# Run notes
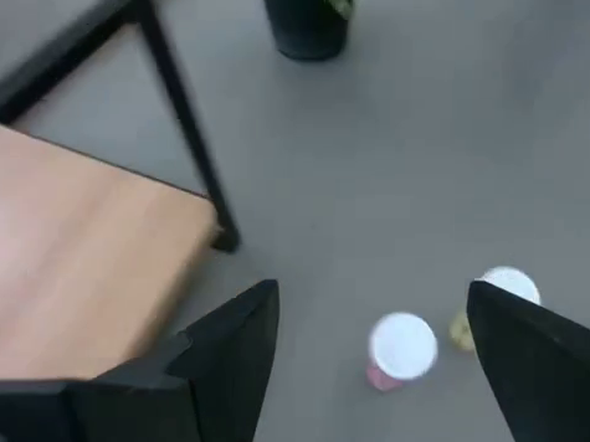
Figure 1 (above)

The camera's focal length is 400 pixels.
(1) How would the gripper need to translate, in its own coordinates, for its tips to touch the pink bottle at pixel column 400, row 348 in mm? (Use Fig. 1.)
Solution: right 16, down 50, forward 46
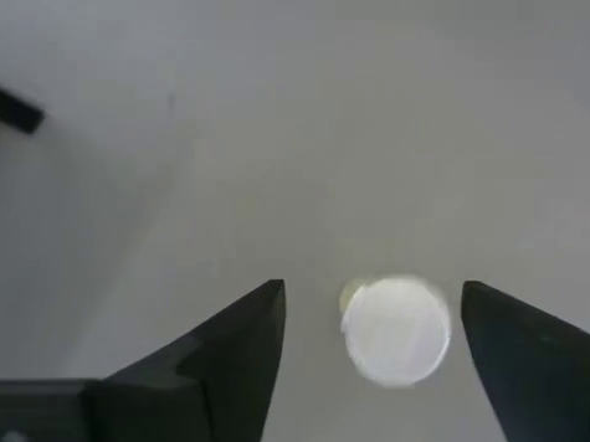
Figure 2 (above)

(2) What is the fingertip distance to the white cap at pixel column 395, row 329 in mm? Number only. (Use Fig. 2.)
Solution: 11
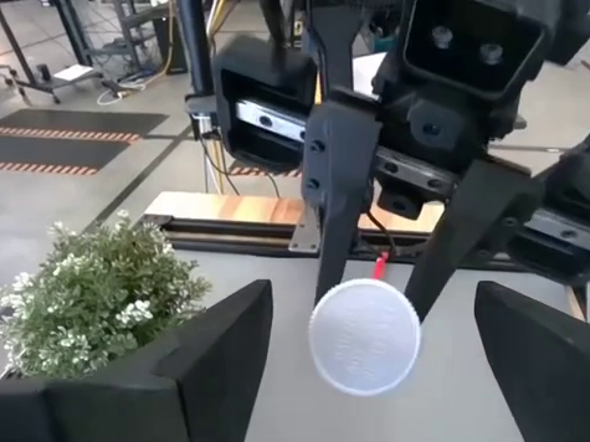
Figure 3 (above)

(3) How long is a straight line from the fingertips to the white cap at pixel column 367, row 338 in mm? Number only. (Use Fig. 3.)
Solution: 17
